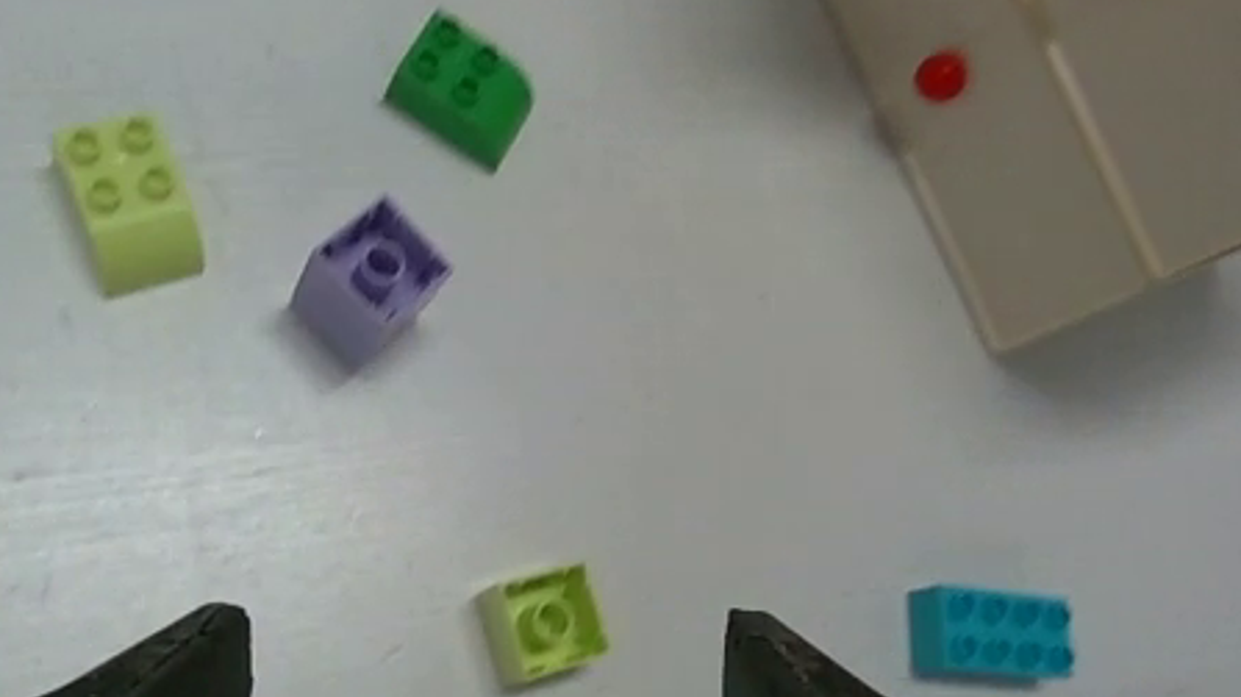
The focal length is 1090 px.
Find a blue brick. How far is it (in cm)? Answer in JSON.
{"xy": [970, 631], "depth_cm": 41.0}
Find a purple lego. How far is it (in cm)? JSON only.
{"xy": [365, 284], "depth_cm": 32.8}
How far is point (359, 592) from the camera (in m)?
0.35
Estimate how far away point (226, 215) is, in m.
0.36
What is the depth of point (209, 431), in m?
0.34
